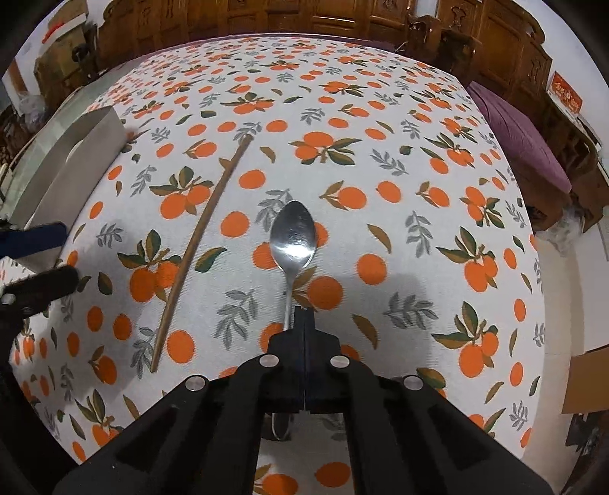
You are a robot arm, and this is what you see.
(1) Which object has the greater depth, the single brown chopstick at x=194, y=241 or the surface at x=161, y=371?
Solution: single brown chopstick at x=194, y=241
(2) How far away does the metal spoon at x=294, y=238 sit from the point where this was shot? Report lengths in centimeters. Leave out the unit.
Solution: 14.5
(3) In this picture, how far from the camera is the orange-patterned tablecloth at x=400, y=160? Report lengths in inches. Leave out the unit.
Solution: 7.5
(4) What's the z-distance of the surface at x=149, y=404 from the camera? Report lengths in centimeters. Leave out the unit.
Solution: 10.7
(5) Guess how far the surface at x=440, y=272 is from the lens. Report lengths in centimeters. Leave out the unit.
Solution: 14.9
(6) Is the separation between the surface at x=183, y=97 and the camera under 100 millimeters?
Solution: no
